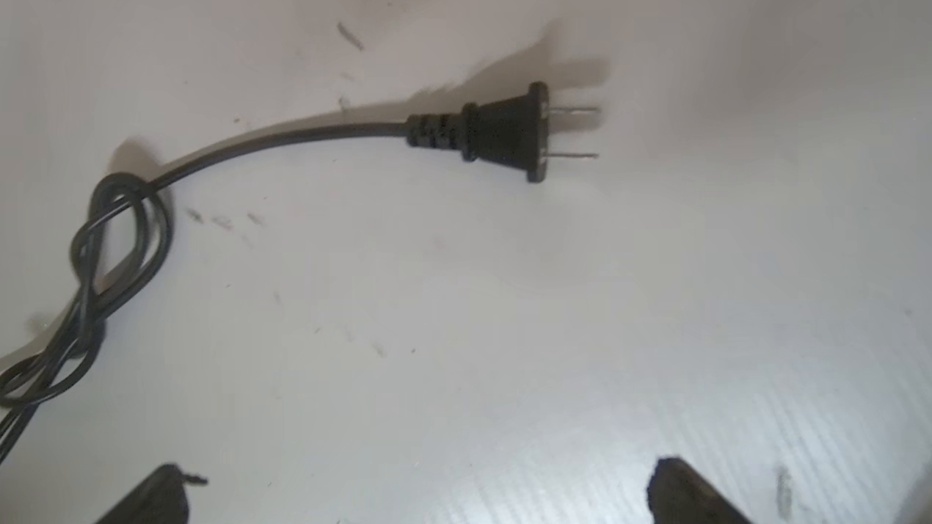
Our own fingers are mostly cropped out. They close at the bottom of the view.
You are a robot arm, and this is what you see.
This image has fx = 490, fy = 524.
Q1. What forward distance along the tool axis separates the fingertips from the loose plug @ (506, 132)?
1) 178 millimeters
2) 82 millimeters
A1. 2)

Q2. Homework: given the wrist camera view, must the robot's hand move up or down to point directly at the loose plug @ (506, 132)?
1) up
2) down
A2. 1)

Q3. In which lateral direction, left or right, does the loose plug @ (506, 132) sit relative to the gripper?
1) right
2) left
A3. 1)

